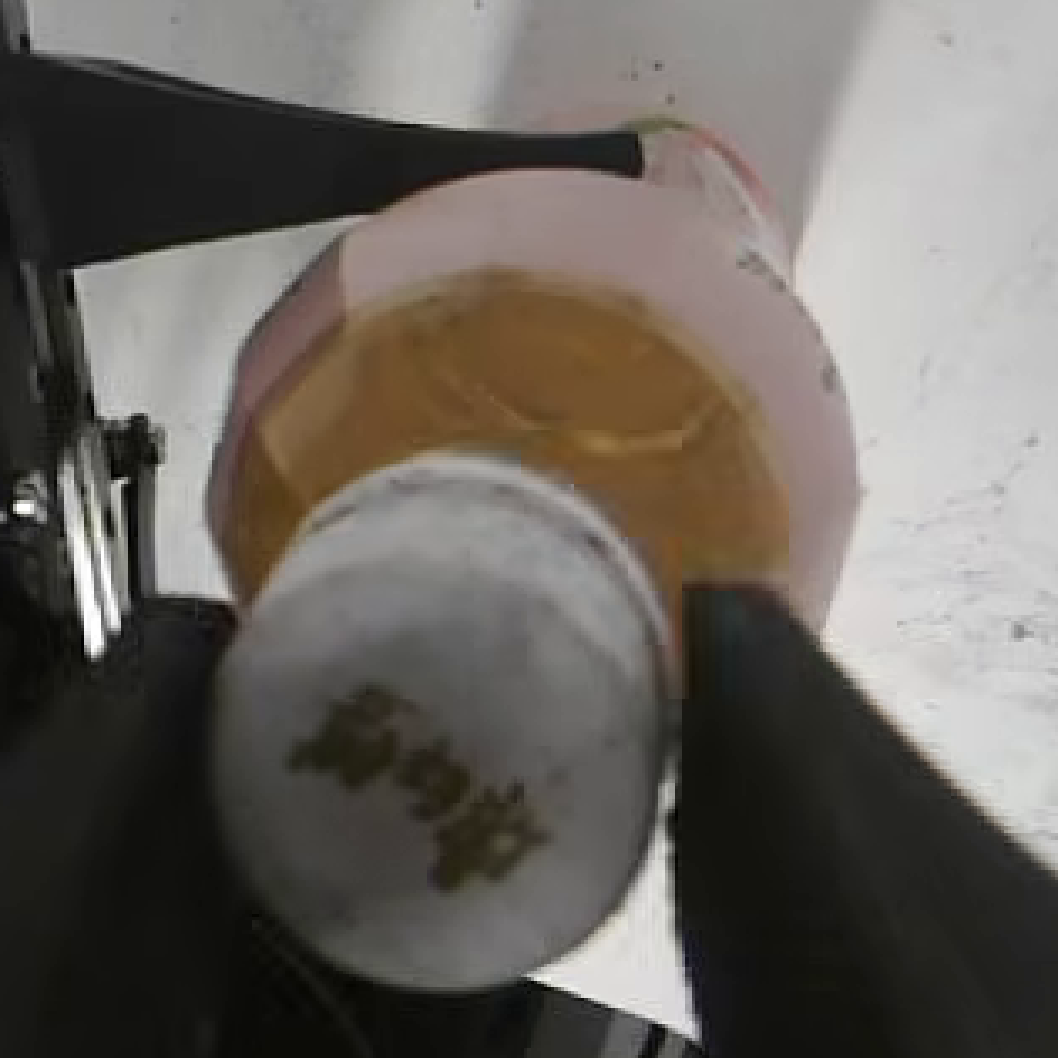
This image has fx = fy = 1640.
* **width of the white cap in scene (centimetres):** 2.9
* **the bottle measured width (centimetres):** 5.9
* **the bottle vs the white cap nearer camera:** white cap
